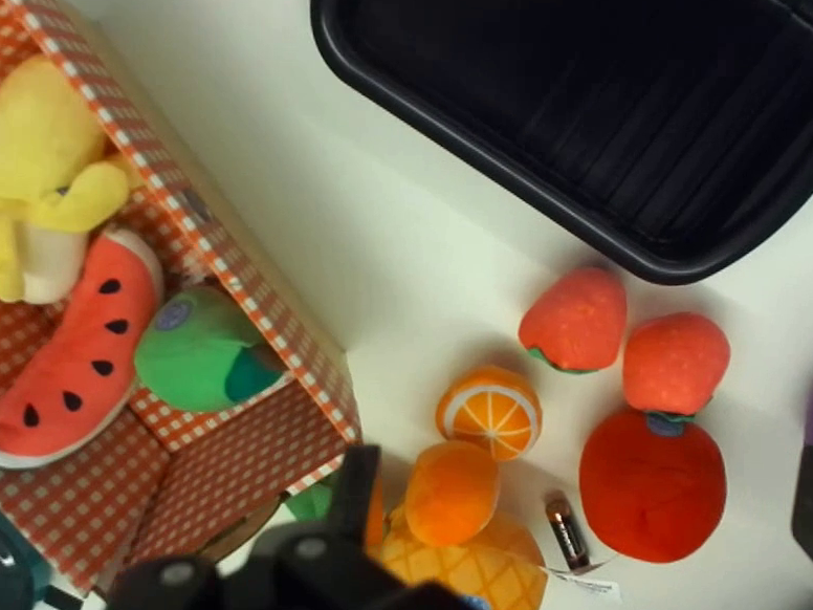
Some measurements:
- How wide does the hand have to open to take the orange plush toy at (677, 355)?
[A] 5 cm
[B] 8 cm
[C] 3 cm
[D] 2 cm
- A
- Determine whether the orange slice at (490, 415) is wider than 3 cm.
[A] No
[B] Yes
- B
